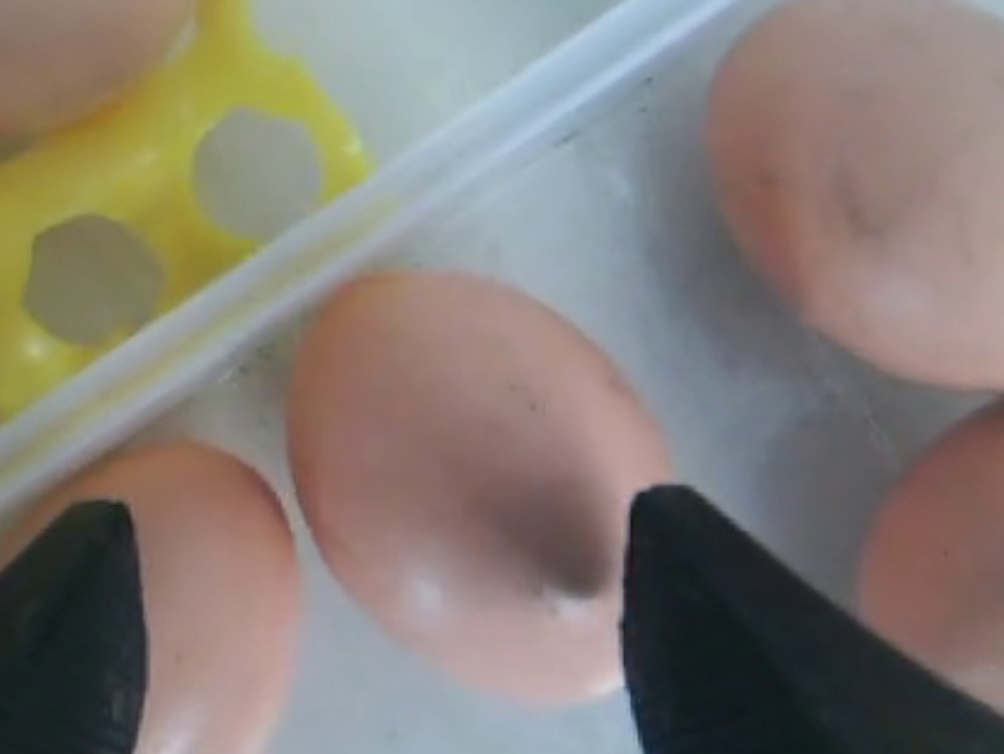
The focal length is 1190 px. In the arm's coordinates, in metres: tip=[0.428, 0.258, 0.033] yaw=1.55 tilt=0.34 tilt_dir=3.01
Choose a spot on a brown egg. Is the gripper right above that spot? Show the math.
Brown egg: pixel (932, 183)
Spot straight below the gripper: (372, 558)
Offset right in the picture ≈ 0.062 m
Offset up in the picture ≈ 0.042 m
Picture right, in the arm's axes = (cos(yaw), sin(yaw)) = (cos(1.55), sin(1.55)) = (0.021, 1.000)
Picture up, in the arm's axes = (-sin(yaw), cos(yaw)) = (-1.000, 0.021)
Move = offset right * picture right + offset up * picture up = 0.062 * (0.021, 1.000) + 0.042 * (-1.000, 0.021) = (-0.041, 0.063) m
New position = tip + move = (0.428, 0.258) + (-0.041, 0.063) = (0.387, 0.321) m
Length of the move = sqrt((-0.041)^2 + 0.063^2) = 0.075 m
Lined up (within 0.02 m)? 0.075 >= 0.02, so no
